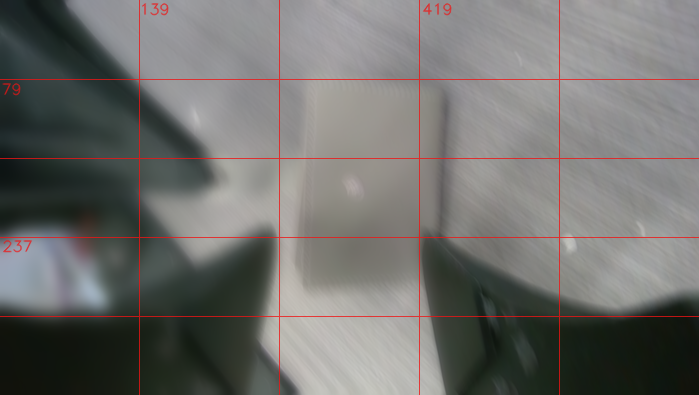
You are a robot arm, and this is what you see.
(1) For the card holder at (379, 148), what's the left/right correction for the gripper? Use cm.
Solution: Right by 1.7 cm.
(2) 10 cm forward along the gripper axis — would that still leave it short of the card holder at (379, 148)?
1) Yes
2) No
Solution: 2)
